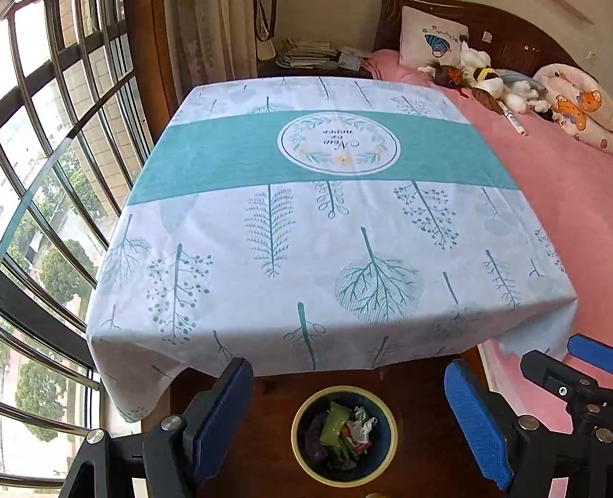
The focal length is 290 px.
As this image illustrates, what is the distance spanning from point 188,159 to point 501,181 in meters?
0.56

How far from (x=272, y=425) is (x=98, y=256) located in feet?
2.34

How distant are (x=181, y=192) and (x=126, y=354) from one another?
24.0 centimetres

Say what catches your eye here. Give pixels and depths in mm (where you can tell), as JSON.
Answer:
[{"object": "round bin", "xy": [298, 443], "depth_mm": 562}, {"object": "pink sheet", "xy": [598, 228]}]

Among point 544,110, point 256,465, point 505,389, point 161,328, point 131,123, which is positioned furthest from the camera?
point 544,110

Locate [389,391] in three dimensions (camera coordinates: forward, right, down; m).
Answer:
(0.826, 0.260, 0.454)

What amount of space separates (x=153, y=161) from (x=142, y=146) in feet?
1.97

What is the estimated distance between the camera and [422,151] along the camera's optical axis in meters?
0.48

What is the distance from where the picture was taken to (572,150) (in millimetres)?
945

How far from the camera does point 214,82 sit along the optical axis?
102.5cm

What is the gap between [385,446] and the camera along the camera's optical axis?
56.6 centimetres

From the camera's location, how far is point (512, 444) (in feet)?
0.18

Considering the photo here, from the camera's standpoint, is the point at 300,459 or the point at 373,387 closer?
the point at 300,459

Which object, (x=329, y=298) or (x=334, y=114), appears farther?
(x=334, y=114)

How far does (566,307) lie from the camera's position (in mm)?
309

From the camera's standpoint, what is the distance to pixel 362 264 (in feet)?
1.08

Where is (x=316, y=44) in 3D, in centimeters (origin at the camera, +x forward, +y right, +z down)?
(126.6, 0.9, -108.1)

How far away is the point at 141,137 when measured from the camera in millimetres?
903
